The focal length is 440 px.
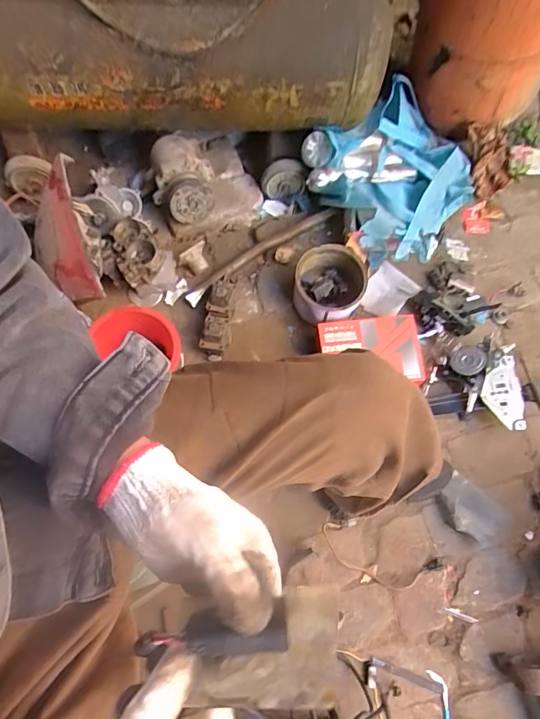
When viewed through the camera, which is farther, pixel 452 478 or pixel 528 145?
pixel 528 145

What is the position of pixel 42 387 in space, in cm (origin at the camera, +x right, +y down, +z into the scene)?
(-16.0, 2.5, 31.4)

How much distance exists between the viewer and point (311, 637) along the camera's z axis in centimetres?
23.4

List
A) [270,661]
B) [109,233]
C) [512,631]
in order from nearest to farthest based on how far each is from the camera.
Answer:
[270,661] < [512,631] < [109,233]

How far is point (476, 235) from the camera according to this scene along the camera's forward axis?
1.147 metres

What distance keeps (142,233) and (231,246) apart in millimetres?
213

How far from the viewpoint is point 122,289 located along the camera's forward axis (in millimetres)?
974

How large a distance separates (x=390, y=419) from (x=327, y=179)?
75.3cm

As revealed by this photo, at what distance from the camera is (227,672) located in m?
0.231

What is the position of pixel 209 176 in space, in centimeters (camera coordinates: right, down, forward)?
(-13.0, -37.5, 104.3)

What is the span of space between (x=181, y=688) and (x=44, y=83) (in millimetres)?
956

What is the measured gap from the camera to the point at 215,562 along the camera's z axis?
0.233 meters

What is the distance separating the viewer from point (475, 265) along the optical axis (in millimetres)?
1105

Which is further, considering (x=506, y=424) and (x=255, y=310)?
(x=255, y=310)

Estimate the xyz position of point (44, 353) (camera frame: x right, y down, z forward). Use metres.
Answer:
(-0.164, 0.001, 0.329)

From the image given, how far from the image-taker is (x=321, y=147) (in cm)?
101.0

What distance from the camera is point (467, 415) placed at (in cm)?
92.7

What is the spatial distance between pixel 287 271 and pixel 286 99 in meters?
0.316

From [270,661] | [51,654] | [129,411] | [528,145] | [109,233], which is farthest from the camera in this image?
[528,145]

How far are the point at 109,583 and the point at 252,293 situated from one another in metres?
0.749

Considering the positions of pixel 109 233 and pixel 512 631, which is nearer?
pixel 512 631

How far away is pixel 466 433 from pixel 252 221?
27.47 inches

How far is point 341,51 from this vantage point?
926 mm
